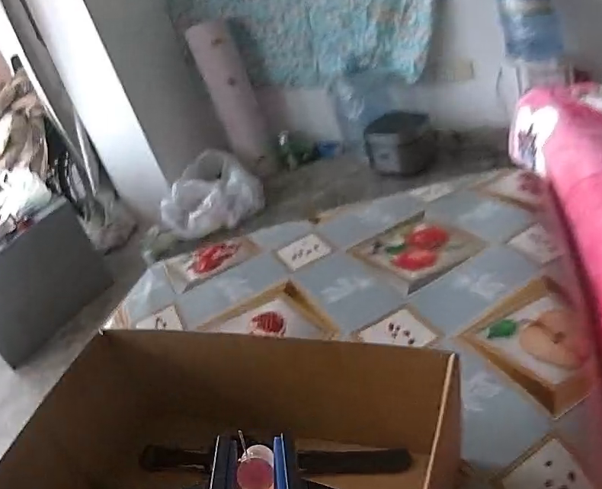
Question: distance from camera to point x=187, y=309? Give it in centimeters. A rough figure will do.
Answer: 57

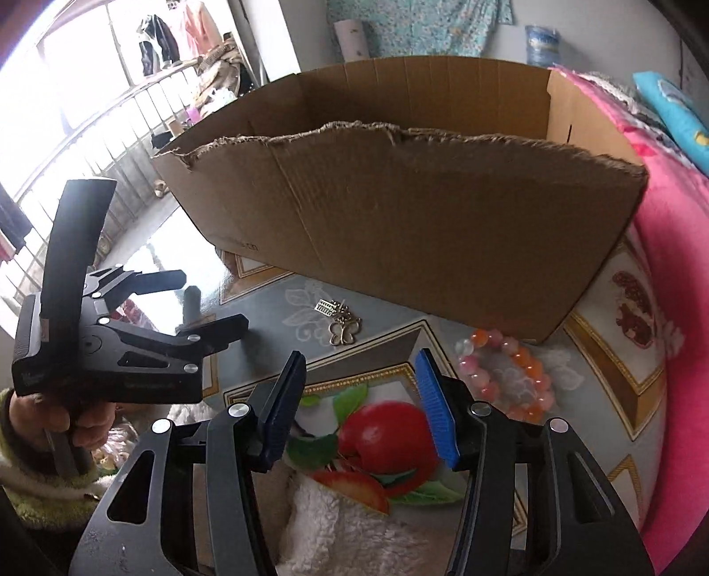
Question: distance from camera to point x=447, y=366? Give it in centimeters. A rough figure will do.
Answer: 14

